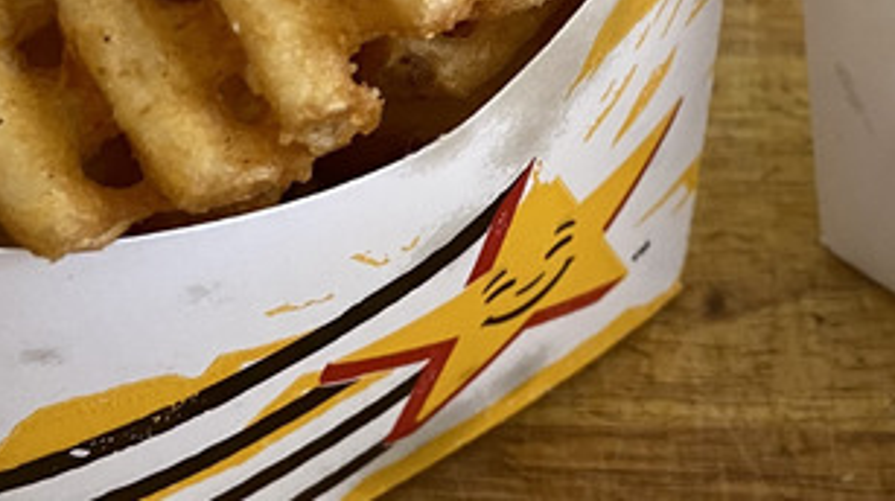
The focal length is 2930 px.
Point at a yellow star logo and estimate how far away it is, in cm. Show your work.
Location: (508, 286)
Opposite edges: (325, 385), (674, 120)
Size in pixels = √((674 - 325)² + (385 - 120)²) = 438 px
True size ≈ 3.6 cm
Distance from the camera = focal length · true size / size in pixels = 2930 · 3.6 / 438 = 24.1 cm
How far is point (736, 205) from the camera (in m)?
0.280
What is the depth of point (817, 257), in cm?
27.5
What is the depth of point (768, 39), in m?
0.294
